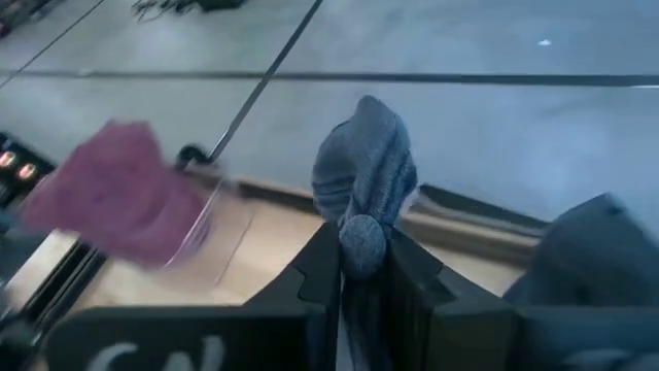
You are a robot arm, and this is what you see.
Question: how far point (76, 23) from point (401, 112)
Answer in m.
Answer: 4.405

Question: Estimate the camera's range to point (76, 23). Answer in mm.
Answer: 4028

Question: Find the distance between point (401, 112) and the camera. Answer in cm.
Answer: 174.1

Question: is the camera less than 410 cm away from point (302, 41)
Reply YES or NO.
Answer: YES

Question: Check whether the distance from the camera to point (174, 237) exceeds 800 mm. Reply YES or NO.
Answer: NO

